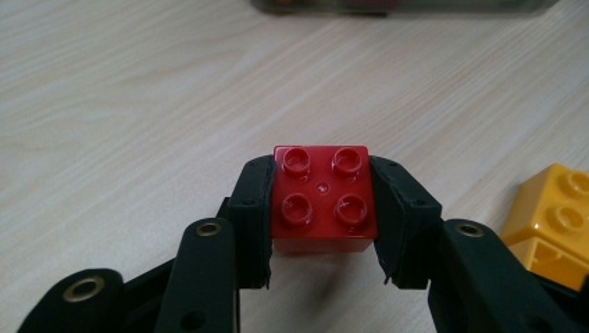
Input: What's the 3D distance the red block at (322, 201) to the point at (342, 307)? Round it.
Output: 0.04 metres
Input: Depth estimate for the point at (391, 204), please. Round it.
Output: 0.08 metres
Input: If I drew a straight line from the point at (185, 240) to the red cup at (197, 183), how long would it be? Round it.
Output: Not in view
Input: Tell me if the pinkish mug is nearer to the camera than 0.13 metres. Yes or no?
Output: Not found
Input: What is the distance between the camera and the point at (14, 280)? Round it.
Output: 0.11 metres
